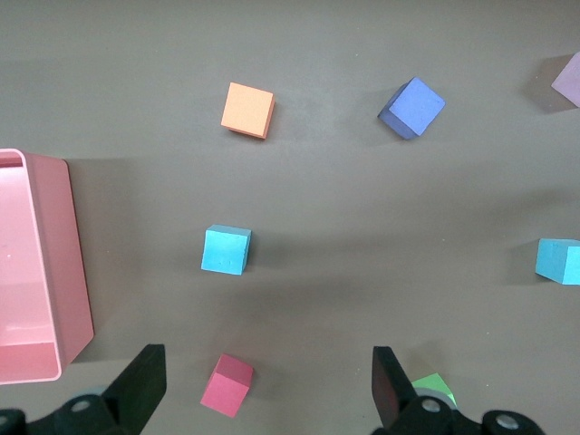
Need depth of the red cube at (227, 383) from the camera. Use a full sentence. The camera is separated from the red cube at (227, 383) by 54.6 cm.
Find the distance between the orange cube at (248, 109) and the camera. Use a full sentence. The camera depth at the orange cube at (248, 109) is 48.4 cm.
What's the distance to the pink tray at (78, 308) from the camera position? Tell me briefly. The pink tray at (78, 308) sits 54.6 cm from the camera.
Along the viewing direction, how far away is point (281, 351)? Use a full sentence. From the look of it, point (281, 351) is 60.3 cm from the camera.
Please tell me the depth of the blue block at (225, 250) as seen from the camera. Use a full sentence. In this image, the depth of the blue block at (225, 250) is roughly 51.4 cm.
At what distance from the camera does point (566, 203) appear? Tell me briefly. Looking through the camera, point (566, 203) is about 57.5 cm away.
